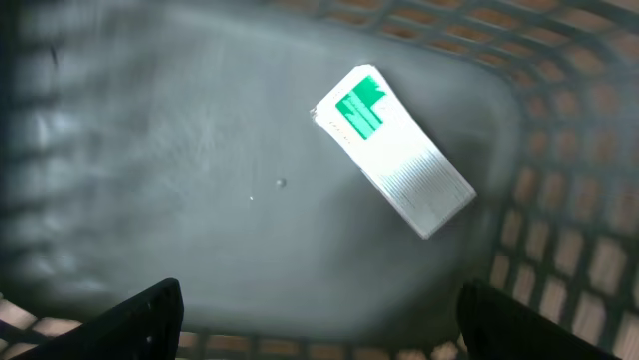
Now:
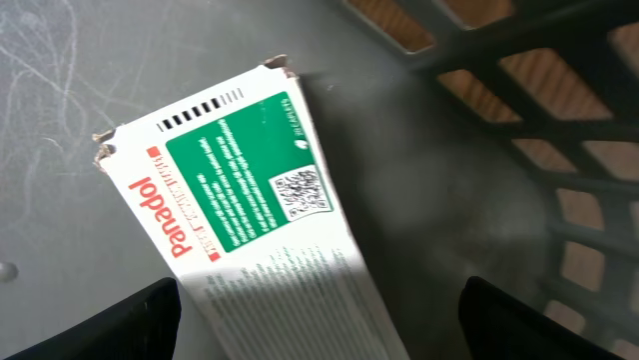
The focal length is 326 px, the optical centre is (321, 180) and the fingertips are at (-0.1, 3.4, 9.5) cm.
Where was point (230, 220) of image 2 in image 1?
[363, 127]
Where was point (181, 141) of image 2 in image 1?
[339, 103]
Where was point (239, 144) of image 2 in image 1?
[359, 98]
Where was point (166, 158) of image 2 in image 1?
[336, 110]
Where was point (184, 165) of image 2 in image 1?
[342, 111]
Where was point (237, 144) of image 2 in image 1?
[359, 98]
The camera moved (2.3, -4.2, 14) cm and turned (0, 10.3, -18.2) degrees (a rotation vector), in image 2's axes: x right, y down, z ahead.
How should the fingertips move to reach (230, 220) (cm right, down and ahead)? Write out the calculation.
Same point in image 1: (363, 127)
Lens distortion: small
Corrected for the turn = (363, 127) rotated by (0, -10.3, 18.2) degrees = (319, 134)
Parallax in x = 319 − 230 = 89 px
Pixels from centre = 319 − 321 = -2 px
Depth = (focal length × move right − pixels from centre × move ahead) ÷ parallax = (326 × 2.3 − (-2) × 14) ÷ 89 = (749.8 − (-28)) ÷ 89 = 777.8 ÷ 89 = 8.7 cm
Right of the camera = (x − centre x) × depth ÷ focal length = (230 − 321) × 8.7 ÷ 326 = -2.4 cm
Down from the camera = (y − centre y) × depth ÷ focal length = (220 − 180) × 8.7 ÷ 326 = 1.1 cm
From the fingertips = (right, down, depth) − fingertips = (-2.4, 1.1, 8.7) − (-0.1, 3.4, 9.5) = (-2.3, -2.3, -0.8) cm
Between the fingers? no
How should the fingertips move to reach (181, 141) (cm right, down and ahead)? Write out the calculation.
Same point in image 1: (339, 103)
Lens distortion: small
Corrected for the turn = (339, 103) rotated by (0, -10.3, 18.2) degrees = (304, 103)
Parallax in x = 304 − 181 = 123 px
Pixels from centre = 304 − 321 = -17 px
Depth = (focal length × move right − pixels from centre × move ahead) ÷ parallax = (326 × 2.3 − (-17) × 14) ÷ 123 = (749.8 − (-238)) ÷ 123 = 987.8 ÷ 123 = 8.0 cm
Right of the camera = (x − centre x) × depth ÷ focal length = (181 − 321) × 8.0 ÷ 326 = -3.4 cm
Down from the camera = (y − centre y) × depth ÷ focal length = (141 − 180) × 8.0 ÷ 326 = -1.0 cm
From the fingertips = (right, down, depth) − fingertips = (-3.4, -1.0, 8.0) − (-0.1, 3.4, 9.5) = (-3.3, -4.4, -1.5) cm
Between the fingers? no
